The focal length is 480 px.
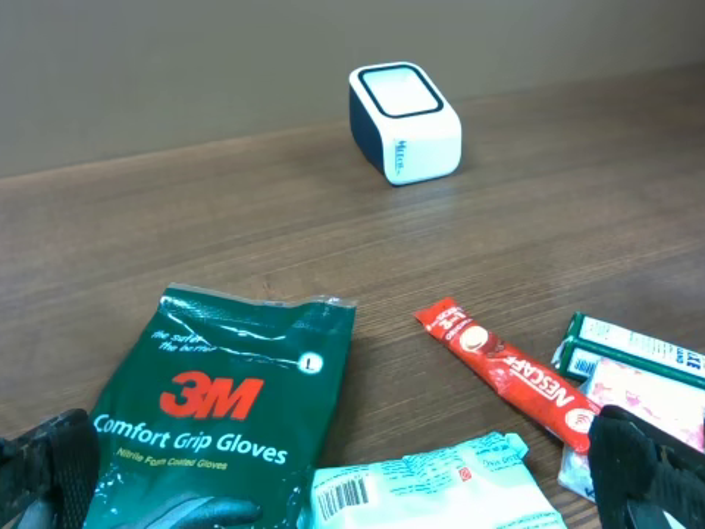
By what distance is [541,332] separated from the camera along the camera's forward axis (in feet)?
1.068

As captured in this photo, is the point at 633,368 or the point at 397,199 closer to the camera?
the point at 633,368

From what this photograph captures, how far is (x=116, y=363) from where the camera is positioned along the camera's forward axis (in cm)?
31.0

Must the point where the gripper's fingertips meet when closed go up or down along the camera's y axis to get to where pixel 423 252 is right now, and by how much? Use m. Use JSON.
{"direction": "up", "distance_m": 0.044}

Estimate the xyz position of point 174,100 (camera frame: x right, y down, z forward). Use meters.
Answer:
(-0.204, -0.187, 0.541)

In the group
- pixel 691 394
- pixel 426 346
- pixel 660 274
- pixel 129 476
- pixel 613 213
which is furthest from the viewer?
pixel 613 213

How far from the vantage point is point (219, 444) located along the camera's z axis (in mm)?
235

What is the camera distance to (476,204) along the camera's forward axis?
458 millimetres

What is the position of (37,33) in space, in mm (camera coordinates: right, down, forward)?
(-309, -227, 459)

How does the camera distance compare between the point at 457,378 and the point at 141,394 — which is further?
the point at 457,378

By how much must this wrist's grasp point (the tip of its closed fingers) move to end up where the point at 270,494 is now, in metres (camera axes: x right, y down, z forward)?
(-0.035, 0.070, 0.118)

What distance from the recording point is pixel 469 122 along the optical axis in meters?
0.618

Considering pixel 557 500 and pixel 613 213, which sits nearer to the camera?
pixel 557 500

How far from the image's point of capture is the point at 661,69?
78.5 centimetres

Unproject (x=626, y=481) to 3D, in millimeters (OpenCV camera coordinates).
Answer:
(46, 36, 80)

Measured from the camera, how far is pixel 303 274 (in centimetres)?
38.1

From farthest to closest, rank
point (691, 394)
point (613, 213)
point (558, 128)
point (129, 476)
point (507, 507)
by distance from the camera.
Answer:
point (558, 128), point (613, 213), point (691, 394), point (129, 476), point (507, 507)

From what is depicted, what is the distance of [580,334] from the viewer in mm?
286

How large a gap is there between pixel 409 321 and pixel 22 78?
1.511ft

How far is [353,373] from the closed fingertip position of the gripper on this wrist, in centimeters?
20.9

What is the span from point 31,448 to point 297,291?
0.948 feet

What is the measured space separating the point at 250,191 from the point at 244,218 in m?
0.051

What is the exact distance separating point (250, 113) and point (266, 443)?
0.450 meters

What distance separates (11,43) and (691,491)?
1.962ft

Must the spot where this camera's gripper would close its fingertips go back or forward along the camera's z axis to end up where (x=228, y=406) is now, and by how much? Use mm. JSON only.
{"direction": "forward", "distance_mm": 161}

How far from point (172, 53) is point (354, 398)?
432 mm

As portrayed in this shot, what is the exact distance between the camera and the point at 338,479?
22.0cm
